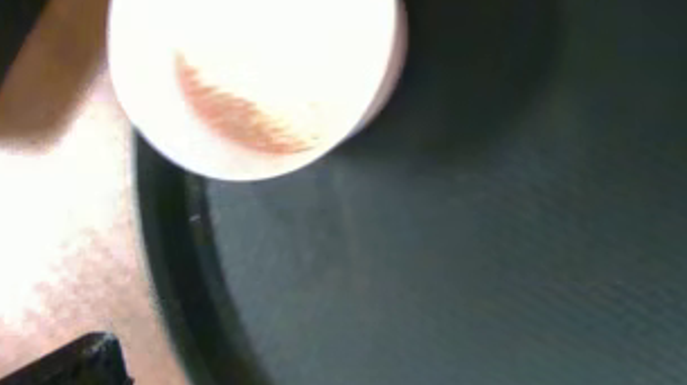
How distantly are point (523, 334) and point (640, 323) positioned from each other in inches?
1.81

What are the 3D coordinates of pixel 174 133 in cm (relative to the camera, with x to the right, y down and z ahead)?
(-6.8, -2.5, 31.6)

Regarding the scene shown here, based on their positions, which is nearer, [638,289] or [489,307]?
[638,289]

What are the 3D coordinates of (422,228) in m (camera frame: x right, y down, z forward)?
(0.034, 0.015, 0.307)

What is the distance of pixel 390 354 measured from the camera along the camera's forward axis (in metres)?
0.32

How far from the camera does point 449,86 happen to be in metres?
0.30

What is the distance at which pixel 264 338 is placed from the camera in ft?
1.11

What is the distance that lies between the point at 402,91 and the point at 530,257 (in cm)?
8.7

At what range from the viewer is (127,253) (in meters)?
0.37

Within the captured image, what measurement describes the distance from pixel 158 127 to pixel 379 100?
0.10 m

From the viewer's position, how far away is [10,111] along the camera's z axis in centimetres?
39.8

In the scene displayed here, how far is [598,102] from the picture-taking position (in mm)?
274

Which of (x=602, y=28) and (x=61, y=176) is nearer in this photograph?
(x=602, y=28)

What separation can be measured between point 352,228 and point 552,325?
0.09 meters

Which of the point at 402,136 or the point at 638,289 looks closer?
the point at 638,289

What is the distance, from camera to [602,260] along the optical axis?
0.28m

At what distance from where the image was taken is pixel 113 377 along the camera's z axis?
101 mm

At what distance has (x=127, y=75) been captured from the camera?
31.4 cm

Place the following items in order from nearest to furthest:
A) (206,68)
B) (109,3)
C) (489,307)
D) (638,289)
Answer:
1. (638,289)
2. (489,307)
3. (206,68)
4. (109,3)

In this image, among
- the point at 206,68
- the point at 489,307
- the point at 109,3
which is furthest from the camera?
the point at 109,3

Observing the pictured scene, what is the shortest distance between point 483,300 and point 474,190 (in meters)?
0.04

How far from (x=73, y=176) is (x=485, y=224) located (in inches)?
8.18

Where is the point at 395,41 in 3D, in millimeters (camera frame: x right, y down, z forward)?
(20, -56, 271)
